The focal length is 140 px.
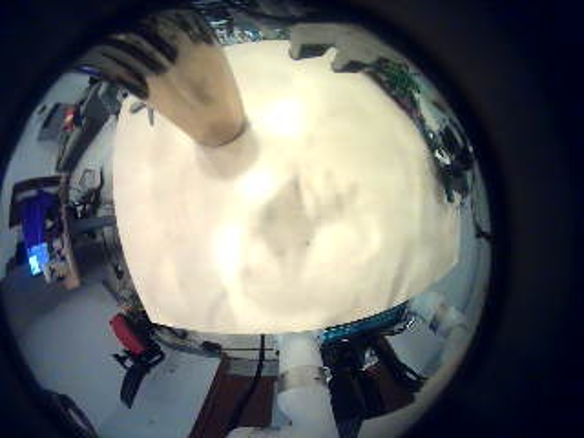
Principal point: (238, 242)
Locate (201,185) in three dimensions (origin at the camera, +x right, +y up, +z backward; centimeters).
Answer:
(-6.7, 10.2, -22.4)

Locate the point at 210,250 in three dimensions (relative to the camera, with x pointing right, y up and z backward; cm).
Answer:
(-5.3, -1.5, -24.6)

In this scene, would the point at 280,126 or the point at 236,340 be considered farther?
the point at 236,340

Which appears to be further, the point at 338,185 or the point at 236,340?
the point at 236,340

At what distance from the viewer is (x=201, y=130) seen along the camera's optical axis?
141mm

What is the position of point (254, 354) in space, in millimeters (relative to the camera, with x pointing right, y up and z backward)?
(185, -1399, -1392)

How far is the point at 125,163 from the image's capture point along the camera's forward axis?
0.810 feet

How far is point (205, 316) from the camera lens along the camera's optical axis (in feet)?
0.924

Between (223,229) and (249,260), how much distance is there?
0.070 meters

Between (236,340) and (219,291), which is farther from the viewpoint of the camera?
(236,340)

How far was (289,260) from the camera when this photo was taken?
22.2cm

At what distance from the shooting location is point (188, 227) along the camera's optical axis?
24.5cm

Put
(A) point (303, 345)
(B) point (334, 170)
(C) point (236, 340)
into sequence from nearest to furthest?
(B) point (334, 170), (A) point (303, 345), (C) point (236, 340)

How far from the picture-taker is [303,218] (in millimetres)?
204

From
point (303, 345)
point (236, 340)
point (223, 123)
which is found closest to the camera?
point (223, 123)

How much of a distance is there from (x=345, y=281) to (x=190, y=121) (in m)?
0.342

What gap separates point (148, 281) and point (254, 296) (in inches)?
10.26

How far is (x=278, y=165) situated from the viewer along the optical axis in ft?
0.640

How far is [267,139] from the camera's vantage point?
0.188m

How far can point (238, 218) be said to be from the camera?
8.84 inches

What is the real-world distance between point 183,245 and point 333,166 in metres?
0.303

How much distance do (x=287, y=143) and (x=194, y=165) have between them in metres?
0.165

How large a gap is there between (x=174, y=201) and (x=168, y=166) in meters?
0.073
